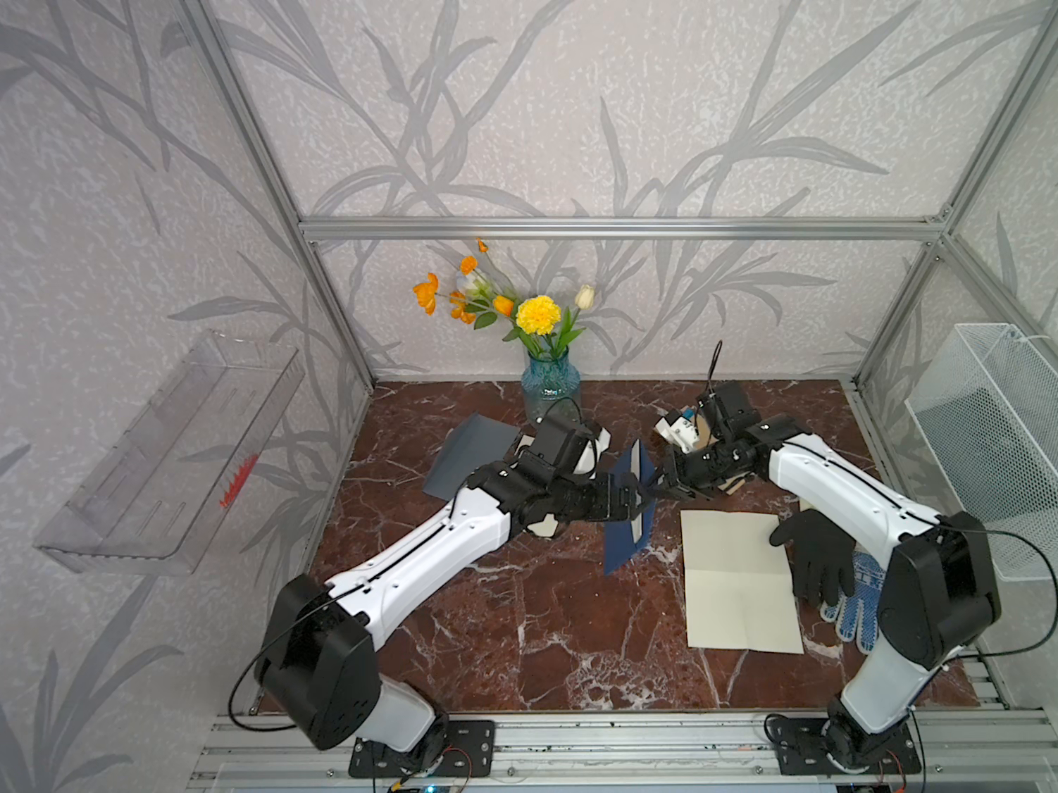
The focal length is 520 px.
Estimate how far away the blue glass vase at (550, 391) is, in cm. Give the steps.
Edge pixels: (521, 391), (580, 391)
Actual size ≈ 12.0 cm
Size in the image = 580 - 521 = 59 px
Distance from the camera = focal length × actual size / size in the image = 520 × 12.0 / 59 = 105.8 cm
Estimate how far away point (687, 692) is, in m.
0.80
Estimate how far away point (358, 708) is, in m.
0.45
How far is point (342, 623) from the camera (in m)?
0.45
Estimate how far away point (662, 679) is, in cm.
81.3
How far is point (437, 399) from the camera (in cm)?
120.2
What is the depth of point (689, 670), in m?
0.82
